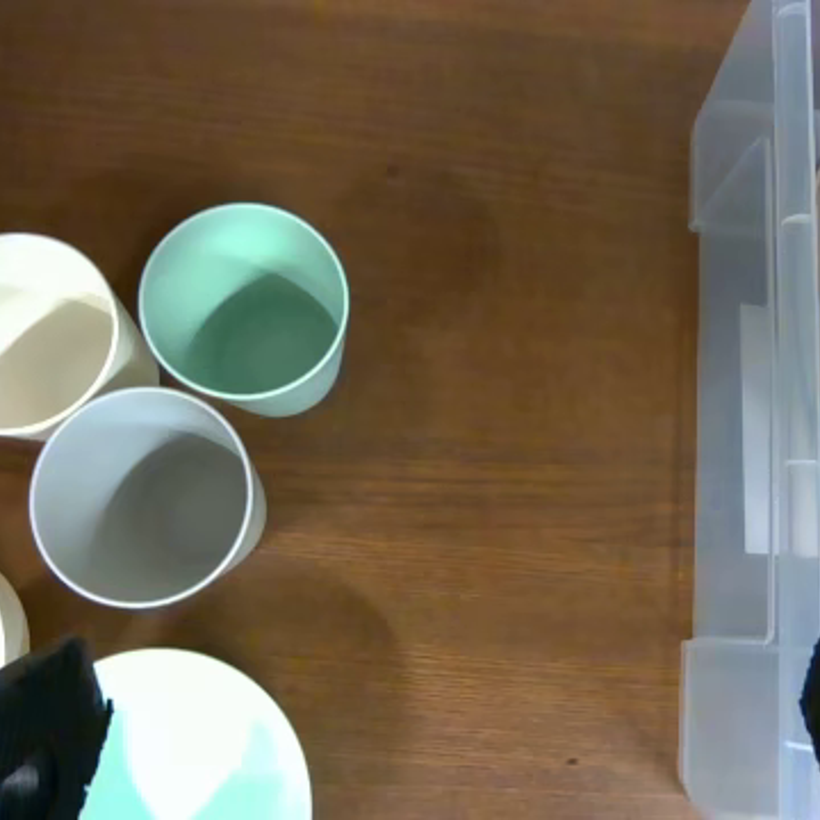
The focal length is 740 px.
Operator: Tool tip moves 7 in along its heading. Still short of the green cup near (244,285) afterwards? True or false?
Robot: true
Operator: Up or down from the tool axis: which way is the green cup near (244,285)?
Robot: down
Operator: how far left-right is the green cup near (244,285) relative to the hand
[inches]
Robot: left by 3.9
